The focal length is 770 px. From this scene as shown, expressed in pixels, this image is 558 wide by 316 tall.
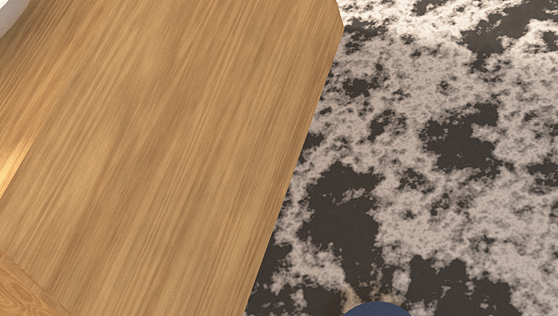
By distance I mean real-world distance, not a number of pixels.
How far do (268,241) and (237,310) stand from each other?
0.216ft

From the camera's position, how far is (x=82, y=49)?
1.249ft

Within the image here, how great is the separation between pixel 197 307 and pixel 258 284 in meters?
0.086

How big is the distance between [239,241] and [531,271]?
0.205 m

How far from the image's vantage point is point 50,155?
0.361 metres

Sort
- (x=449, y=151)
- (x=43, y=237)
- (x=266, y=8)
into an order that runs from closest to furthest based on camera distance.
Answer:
(x=43, y=237) < (x=266, y=8) < (x=449, y=151)

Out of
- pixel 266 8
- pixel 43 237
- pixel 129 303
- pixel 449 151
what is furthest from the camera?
pixel 449 151

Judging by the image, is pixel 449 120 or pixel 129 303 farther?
pixel 449 120

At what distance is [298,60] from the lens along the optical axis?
2.059 feet

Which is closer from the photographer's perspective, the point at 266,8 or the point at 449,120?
the point at 266,8

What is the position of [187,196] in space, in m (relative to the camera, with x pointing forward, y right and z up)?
(0.482, -0.057, -0.024)

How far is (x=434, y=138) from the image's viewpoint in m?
0.619

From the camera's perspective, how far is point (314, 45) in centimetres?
65.6

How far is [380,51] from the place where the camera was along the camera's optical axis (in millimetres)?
693

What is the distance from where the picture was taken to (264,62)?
56.8cm

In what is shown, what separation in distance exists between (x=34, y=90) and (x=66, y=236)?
0.238ft

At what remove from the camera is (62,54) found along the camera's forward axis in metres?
0.383

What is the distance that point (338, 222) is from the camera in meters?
0.597

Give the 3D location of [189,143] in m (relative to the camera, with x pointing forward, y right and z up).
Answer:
(0.479, -0.055, 0.009)

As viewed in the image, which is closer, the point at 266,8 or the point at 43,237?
the point at 43,237

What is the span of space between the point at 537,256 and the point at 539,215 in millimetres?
33

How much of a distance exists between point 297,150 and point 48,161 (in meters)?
0.307

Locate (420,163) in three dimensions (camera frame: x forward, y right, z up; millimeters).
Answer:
(609, 112, -4)
